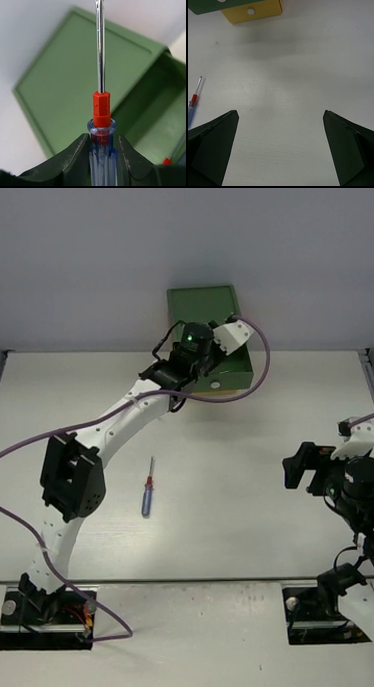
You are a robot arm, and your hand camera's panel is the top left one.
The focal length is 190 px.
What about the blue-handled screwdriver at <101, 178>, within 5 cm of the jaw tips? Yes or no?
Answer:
yes
